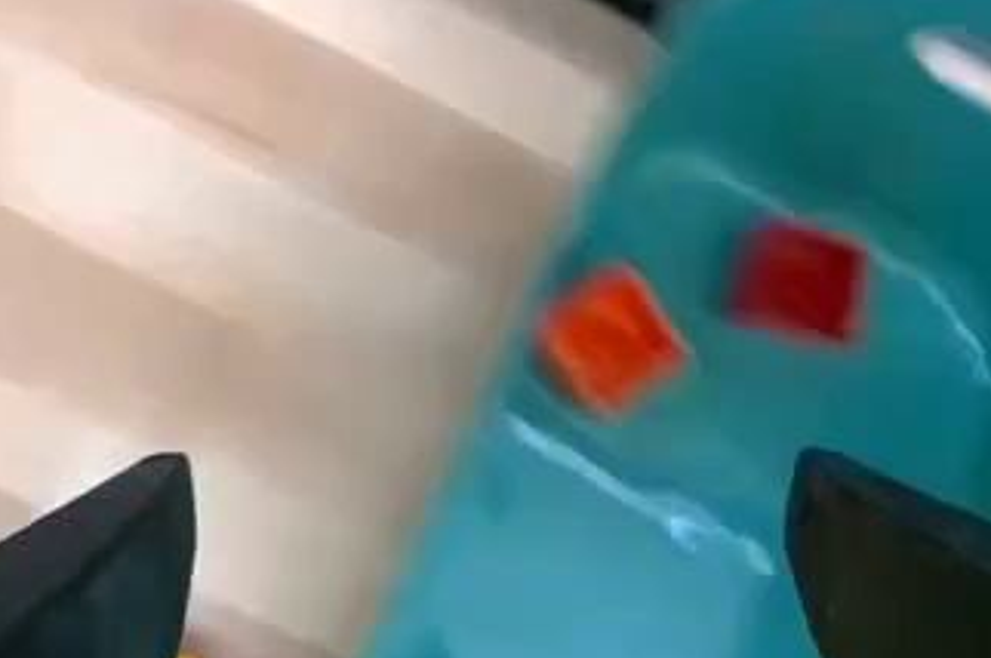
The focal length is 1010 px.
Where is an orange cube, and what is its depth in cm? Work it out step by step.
Position in the image: (610, 336)
Endpoints: (550, 381), (659, 305)
Span in the image = √((659 - 550)² + (381 - 305)²) = 133 px
True span ≈ 3.9 cm
Distance from the camera = focal length × true span / span in the image = 1010 × 3.9 / 133 = 29.6 cm
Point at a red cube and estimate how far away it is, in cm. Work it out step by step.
Position in the image: (795, 284)
Endpoints: (730, 269), (866, 293)
Span in the image = √((866 - 730)² + (293 - 269)²) = 138 px
True span ≈ 4.0 cm
Distance from the camera = focal length × true span / span in the image = 1010 × 4.0 / 138 = 29.3 cm
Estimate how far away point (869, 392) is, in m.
0.318
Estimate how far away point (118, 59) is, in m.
0.298
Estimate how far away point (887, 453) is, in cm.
31.8
